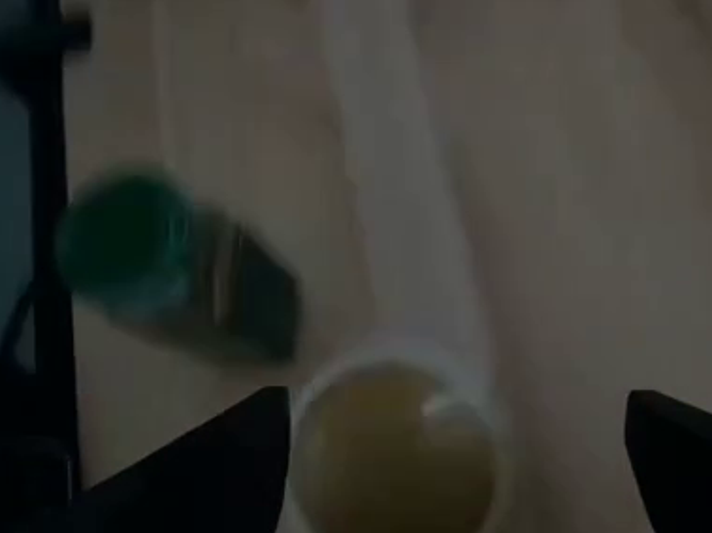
Should a hand pushing the lid at (123, 240) toward the gripper rest on its right side, camera's view?
A. no
B. yes
A
A guess about which side of the tan-lidded spice jar at (396, 471) the lid at (123, 240) is on turned out incorrect. Which side was guessed, right or left?
A. right
B. left
A
